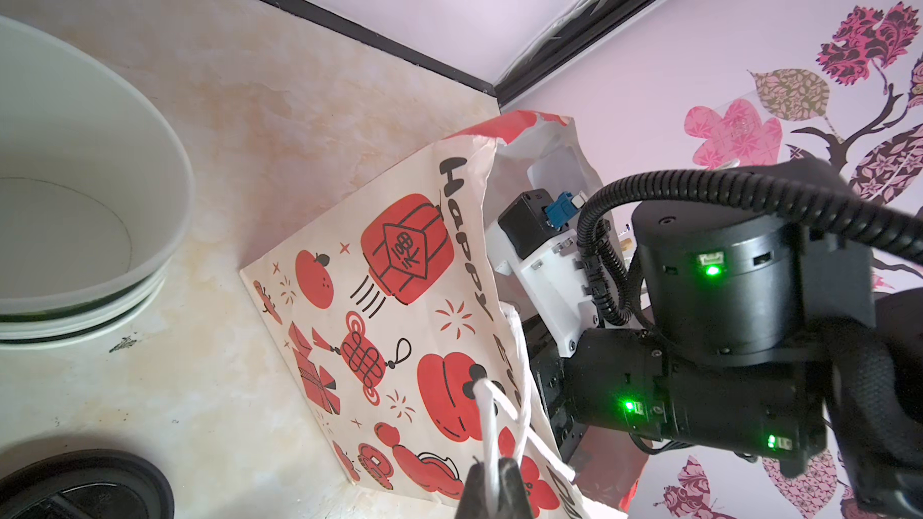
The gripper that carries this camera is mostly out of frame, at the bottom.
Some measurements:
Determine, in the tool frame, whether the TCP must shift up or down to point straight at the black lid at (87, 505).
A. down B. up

A. down

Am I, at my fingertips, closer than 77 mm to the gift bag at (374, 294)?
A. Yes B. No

B. No

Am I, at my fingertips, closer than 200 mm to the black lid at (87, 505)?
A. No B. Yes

A. No

